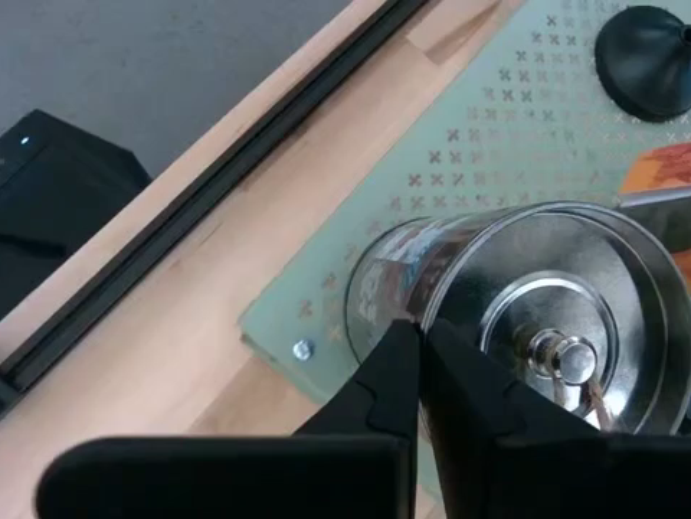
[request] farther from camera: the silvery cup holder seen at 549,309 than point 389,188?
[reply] no
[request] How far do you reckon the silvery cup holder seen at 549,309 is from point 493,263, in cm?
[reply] 2.0cm
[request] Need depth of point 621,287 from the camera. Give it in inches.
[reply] 5.0in
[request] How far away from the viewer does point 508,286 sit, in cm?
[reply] 11.6cm
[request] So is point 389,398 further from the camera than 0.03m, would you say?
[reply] yes
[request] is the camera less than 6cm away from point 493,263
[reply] no
